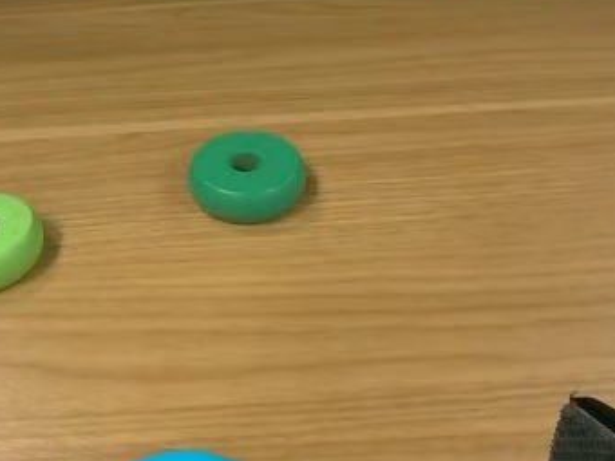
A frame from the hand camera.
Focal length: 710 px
The z-distance from the camera to the spot at (471, 239) is 0.343 meters.
The distance between the camera and the spot at (227, 76) comes out to 0.450 meters.
The picture puts the spot at (331, 91) at a depth of 0.440 meters.
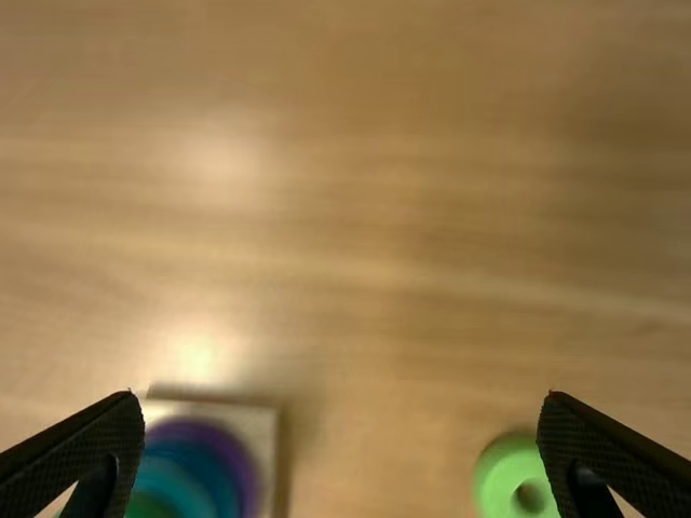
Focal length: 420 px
The z-distance from the camera to the spot at (627, 492) is 0.065 meters.
The distance between the camera and the spot at (493, 449) comes out to 0.229 meters.
The picture puts the spot at (107, 298) at a depth of 0.258 meters.
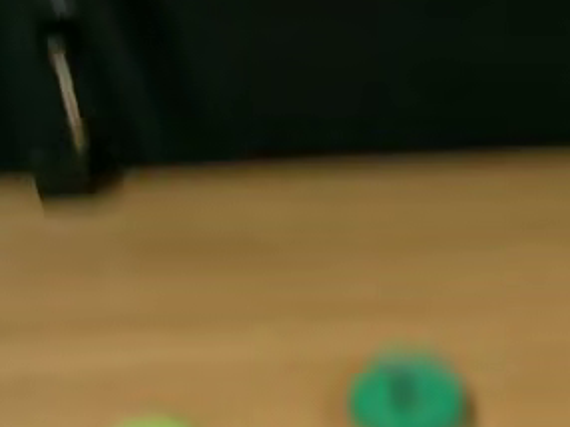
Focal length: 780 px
The z-distance from the camera to the spot at (218, 128) is 0.778 meters.
The distance between the camera and the spot at (226, 358) comes out to 0.451 meters.
The picture puts the spot at (18, 356) at a depth of 0.475 meters.
